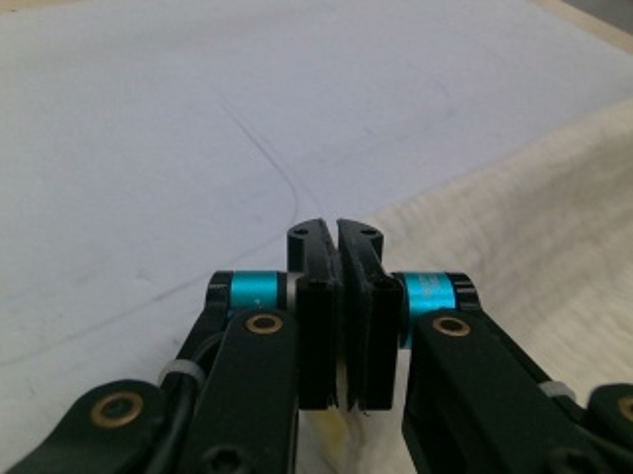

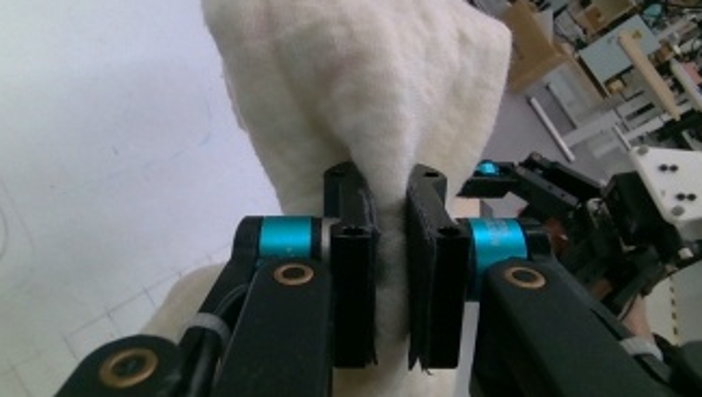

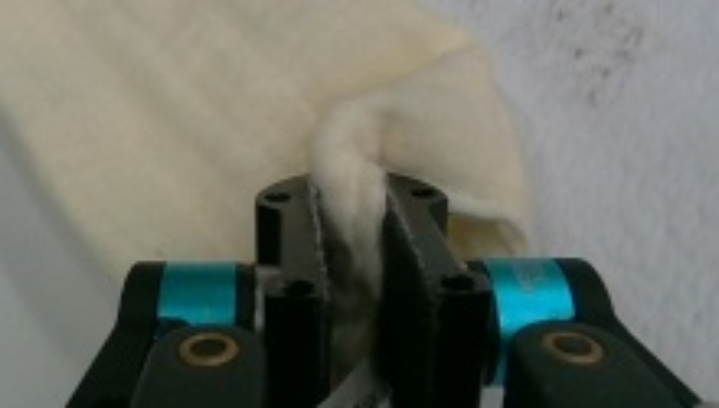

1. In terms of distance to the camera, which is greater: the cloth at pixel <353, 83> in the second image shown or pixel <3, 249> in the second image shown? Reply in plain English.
That would be pixel <3, 249> in the second image shown.
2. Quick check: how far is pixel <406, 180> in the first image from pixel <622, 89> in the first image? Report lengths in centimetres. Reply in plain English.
About 21.6 centimeters, straight-line.
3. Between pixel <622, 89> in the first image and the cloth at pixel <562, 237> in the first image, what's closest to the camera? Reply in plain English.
Going with the cloth at pixel <562, 237> in the first image.
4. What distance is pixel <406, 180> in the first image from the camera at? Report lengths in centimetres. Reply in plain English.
21.2 centimeters.
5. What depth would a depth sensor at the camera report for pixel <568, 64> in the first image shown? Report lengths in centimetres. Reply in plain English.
The camera is 33.0 centimeters from pixel <568, 64> in the first image shown.
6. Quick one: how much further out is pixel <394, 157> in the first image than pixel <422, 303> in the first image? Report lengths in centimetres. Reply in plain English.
That's about 14.2 centimeters.
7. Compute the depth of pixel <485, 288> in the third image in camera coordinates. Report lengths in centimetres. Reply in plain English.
It's 7.4 centimeters away.
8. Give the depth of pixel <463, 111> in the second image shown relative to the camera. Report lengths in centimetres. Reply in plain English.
Depth: 10.4 centimeters.
